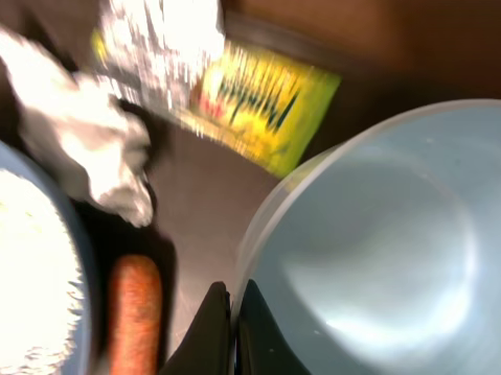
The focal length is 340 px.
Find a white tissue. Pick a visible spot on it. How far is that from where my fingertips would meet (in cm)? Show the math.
Where the fingertips would meet: at (222, 310), depth ≈ 9.5 cm
White tissue: at (90, 140), depth ≈ 17.7 cm
Forward = object depth - fingertip depth = 17.7 - 9.5 = 8.2 cm
Right of the fingertips ≈ -6.9 cm
Down from the fingertips ≈ -5.8 cm
Distance = sqrt(forward^2 + right^2 + down^2) = sqrt(8.2^2 + (-6.9)^2 + (-5.8)^2) = 12.2 cm
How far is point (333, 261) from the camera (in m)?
0.13
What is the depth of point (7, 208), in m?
0.20
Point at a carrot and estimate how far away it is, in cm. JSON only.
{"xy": [134, 311], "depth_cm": 17.2}
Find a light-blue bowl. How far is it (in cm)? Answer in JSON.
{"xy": [383, 239], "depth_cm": 12.8}
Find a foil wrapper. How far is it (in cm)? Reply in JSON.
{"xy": [236, 84], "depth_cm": 18.5}
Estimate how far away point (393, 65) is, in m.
0.19
